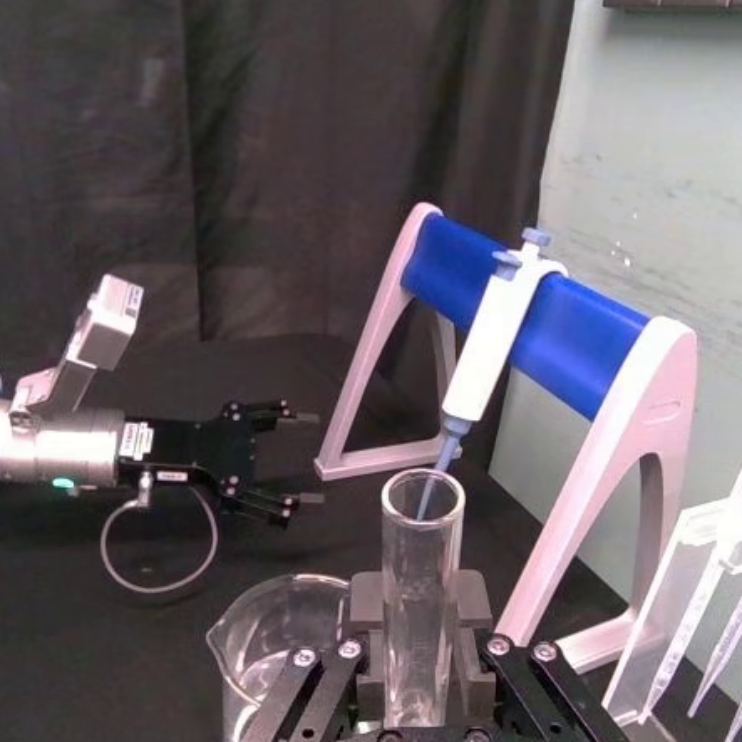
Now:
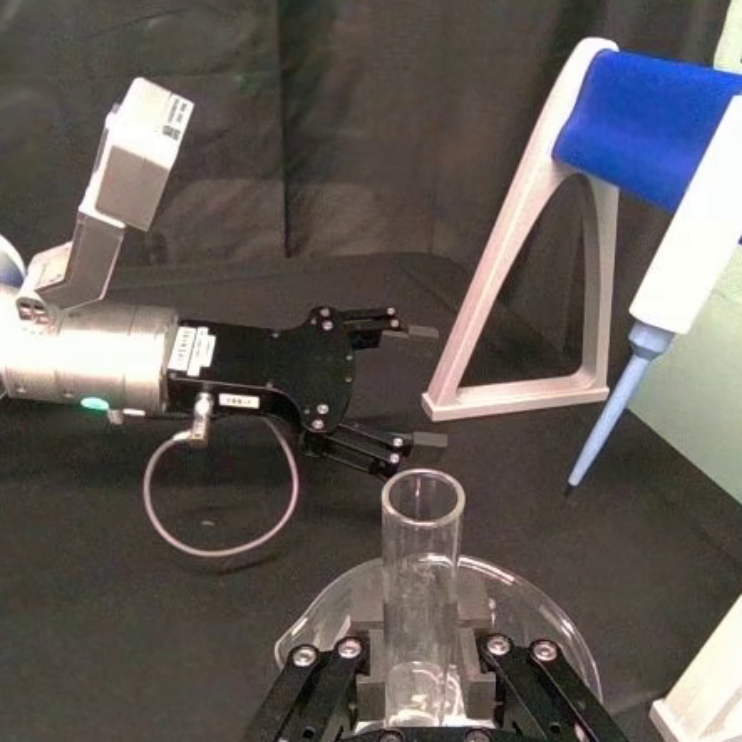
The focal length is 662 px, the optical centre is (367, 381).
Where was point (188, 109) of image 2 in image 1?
[140, 294]
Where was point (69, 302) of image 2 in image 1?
[48, 412]
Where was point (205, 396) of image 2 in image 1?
[146, 474]
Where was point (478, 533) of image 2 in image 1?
[355, 566]
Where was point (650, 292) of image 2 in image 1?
[454, 394]
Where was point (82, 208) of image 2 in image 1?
[67, 356]
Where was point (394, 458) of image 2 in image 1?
[286, 513]
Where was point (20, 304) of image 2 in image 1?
[12, 415]
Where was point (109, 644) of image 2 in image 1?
[77, 663]
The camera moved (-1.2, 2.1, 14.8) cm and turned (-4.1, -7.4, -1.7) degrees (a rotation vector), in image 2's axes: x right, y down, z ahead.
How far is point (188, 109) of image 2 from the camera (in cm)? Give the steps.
In image 1: (140, 294)
Lens distortion: small
With the camera's turn undone = (140, 294) rotated by (4.1, 7.4, 1.7) degrees = (233, 244)
Disparity in y = 244 - 109 = 135 px
Pixels from centre = 244 - 381 = -137 px
Depth = (focal length * move down - pixels from centre * move ahead) / disparity = (662 * 2.1 - (-137) * 14.8) / 135 = (1390.2 - (-2027.6)) / 135 = 3417.8 / 135 = 25.3 cm
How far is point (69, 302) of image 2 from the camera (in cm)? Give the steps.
In image 1: (48, 412)
Lens distortion: small
With the camera's turn undone = (48, 412) rotated by (4.1, 7.4, 1.7) degrees = (148, 356)
Disparity in x = 148 - 69 = 79 px
Pixels from centre = 148 - 367 = -219 px
Depth = (focal length * move right - pixels from centre * move ahead) / disparity = (662 * (-1.2) - (-219) * 14.8) / 79 = (-794.4 - (-3241.2)) / 79 = 2446.8 / 79 = 31.0 cm
